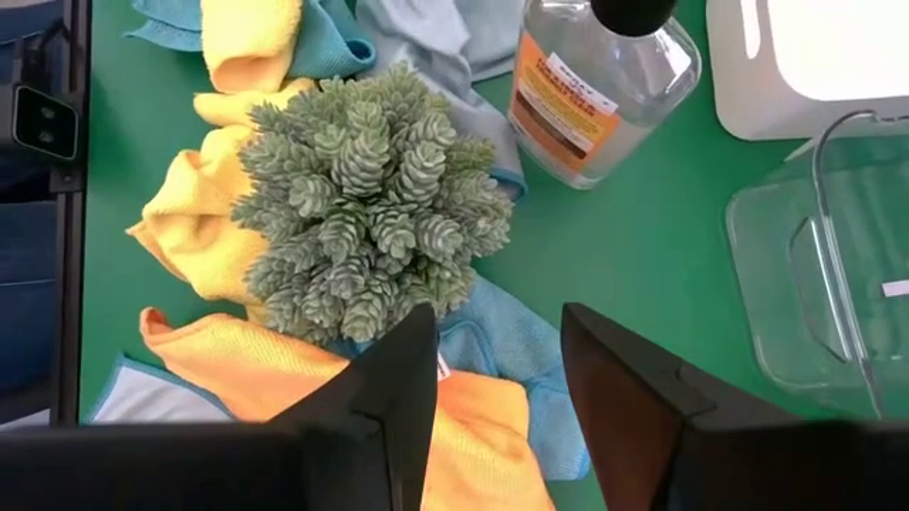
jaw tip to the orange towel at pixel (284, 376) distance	16 cm
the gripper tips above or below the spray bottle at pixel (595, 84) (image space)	below
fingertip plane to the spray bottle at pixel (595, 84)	12 cm
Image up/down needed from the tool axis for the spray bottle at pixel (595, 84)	up
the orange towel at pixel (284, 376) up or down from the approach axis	down
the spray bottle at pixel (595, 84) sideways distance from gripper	right: 5 cm
